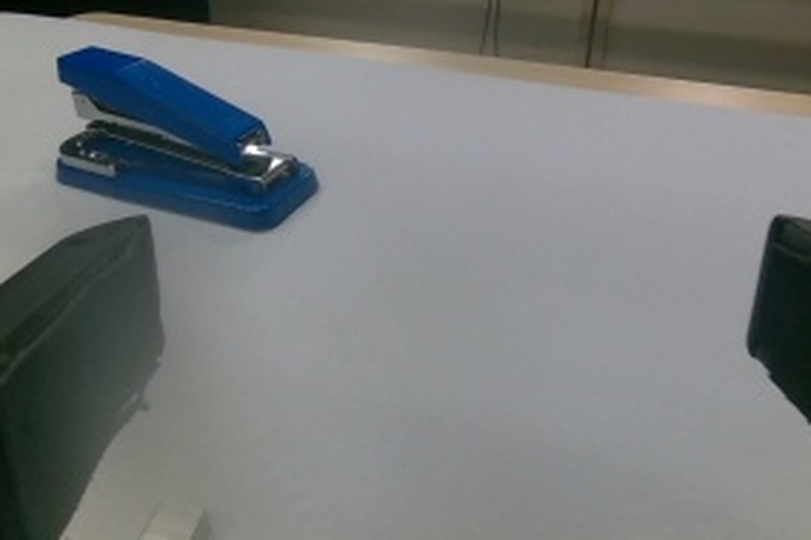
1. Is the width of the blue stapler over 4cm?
yes
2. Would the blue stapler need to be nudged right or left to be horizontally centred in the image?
right
